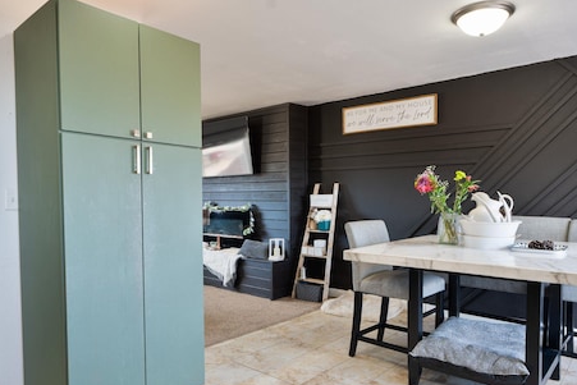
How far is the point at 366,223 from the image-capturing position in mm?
3162

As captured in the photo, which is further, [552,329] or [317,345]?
[317,345]

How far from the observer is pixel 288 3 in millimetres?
2506

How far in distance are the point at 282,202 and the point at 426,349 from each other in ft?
9.76

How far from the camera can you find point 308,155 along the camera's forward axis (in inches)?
204

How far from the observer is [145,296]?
207cm

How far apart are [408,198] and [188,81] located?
276 centimetres

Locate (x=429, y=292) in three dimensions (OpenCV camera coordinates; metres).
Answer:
(1.02, 0.72, 2.84)

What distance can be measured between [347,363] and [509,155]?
2.36 m

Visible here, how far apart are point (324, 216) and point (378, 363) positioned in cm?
223

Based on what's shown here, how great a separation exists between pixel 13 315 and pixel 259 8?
224cm

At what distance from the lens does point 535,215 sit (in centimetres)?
345

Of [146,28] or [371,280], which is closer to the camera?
[146,28]

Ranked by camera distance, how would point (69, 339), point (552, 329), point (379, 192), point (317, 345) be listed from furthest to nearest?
point (379, 192)
point (317, 345)
point (552, 329)
point (69, 339)

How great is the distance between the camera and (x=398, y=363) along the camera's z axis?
9.15 ft

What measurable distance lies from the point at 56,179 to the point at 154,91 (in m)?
0.65

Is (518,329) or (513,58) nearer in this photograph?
(518,329)

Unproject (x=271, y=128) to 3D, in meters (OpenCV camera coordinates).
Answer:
(-0.20, -0.79, 5.17)

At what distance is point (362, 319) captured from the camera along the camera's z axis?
3.88 metres

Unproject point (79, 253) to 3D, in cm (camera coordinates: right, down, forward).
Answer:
(-94, 28, 184)

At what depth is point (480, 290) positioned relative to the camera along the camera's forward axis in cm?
367

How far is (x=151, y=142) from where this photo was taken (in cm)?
212

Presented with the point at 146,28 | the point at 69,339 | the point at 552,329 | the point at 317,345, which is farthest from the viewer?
the point at 317,345
